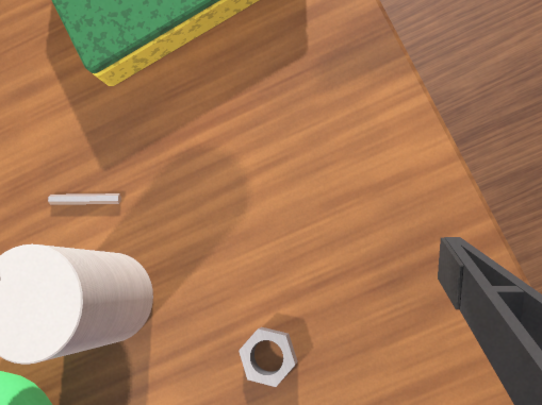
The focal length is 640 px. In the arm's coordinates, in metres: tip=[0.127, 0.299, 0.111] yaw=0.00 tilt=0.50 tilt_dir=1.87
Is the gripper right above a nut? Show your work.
Nut: pixel (251, 364)
Going straight down, the gripper lands at: (277, 267)
Error right in the picture ≈ -0.010 m
Error up in the picture ≈ -0.037 m
Picture right, in the arm's axes = (cos(yaw), sin(yaw)) = (cos(0.00), sin(0.00)) = (1.000, 0.000)
Picture up, in the arm's axes = (-sin(yaw), cos(yaw)) = (0.000, 1.000)
Move = error right · picture right + error up · picture up = -0.010 · (1.000, 0.000) + (-0.037) · (0.000, 1.000) = (-0.010, -0.037) m
Target = tip + move = (0.127, 0.299) + (-0.010, -0.037) = (0.117, 0.262) m
Length of the move = √((-0.010)² + (-0.037)²) = 0.038 m
Lined up (within 0.02 m)? 0.038 ≥ 0.02, so no
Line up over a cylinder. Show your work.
Cylinder: pixel (63, 302)
Going straight down, the gripper lands at: (277, 267)
Error right in the picture ≈ -0.059 m
Error up in the picture ≈ -0.012 m
Picture right, in the arm's axes = (cos(yaw), sin(yaw)) = (cos(0.00), sin(0.00)) = (1.000, 0.000)
Picture up, in the arm's axes = (-sin(yaw), cos(yaw)) = (0.000, 1.000)
Move = error right · picture right + error up · picture up = -0.059 · (1.000, 0.000) + (-0.012) · (0.000, 1.000) = (-0.059, -0.012) m
Target = tip + move = (0.127, 0.299) + (-0.059, -0.012) = (0.068, 0.287) m
Length of the move = √((-0.059)² + (-0.012)²) = 0.060 m
Lined up before moving (within 0.02 m)? 0.060 ≥ 0.02, so no
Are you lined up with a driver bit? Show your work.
Driver bit: pixel (84, 199)
Going straight down, the gripper lands at: (277, 267)
Error right in the picture ≈ -0.084 m
Error up in the picture ≈ 0.029 m
Picture right, in the arm's axes = (cos(yaw), sin(yaw)) = (cos(0.00), sin(0.00)) = (1.000, 0.000)
Picture up, in the arm's axes = (-sin(yaw), cos(yaw)) = (0.000, 1.000)
Move = error right · picture right + error up · picture up = -0.084 · (1.000, 0.000) + 0.029 · (0.000, 1.000) = (-0.084, 0.029) m
Target = tip + move = (0.127, 0.299) + (-0.084, 0.029) = (0.043, 0.328) m
Length of the move = √((-0.084)² + 0.029²) = 0.089 m
Lined up (within 0.02 m)? 0.089 ≥ 0.02, so no
